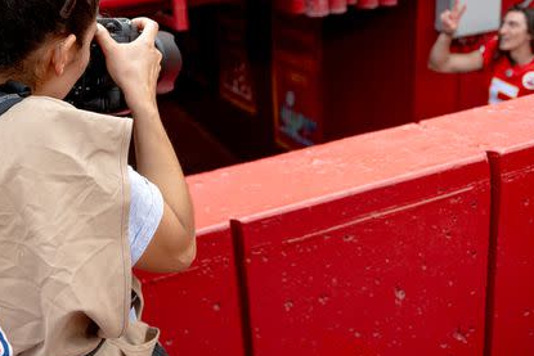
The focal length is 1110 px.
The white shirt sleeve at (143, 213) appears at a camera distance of 163 centimetres.
